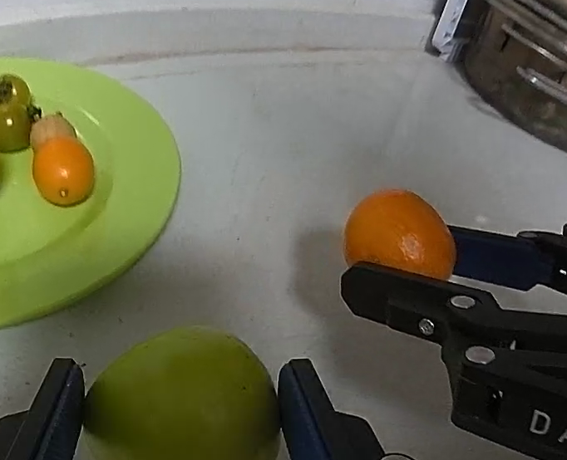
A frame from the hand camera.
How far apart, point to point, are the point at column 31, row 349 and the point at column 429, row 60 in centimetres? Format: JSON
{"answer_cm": 53.0}

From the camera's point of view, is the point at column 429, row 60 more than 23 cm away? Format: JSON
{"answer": true}

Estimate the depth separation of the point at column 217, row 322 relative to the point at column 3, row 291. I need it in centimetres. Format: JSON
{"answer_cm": 3.9}

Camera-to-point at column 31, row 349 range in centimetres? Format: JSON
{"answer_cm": 18.6}

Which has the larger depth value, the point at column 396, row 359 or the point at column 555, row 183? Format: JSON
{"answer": "point at column 555, row 183"}

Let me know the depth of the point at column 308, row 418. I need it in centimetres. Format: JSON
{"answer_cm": 9.4}

